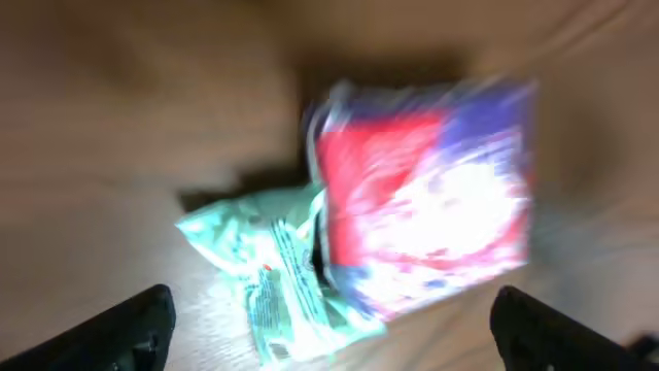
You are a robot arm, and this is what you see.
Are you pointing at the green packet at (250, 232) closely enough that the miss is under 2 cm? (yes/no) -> No
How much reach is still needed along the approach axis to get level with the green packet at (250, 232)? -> Along the gripper's pointing direction, the green packet at (250, 232) lies ahead of the fingertips by 73 mm.
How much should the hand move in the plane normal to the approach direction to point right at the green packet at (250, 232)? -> To line the gripper up with the green packet at (250, 232) in its own frame, it should move 41 mm to the left and 25 mm down.
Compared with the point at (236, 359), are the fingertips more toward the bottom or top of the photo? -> The fingertips are nearer the top of the photo than the point at (236, 359).
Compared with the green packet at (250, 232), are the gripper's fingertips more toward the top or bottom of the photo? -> The gripper's fingertips are closer to the bottom edge than the green packet at (250, 232).
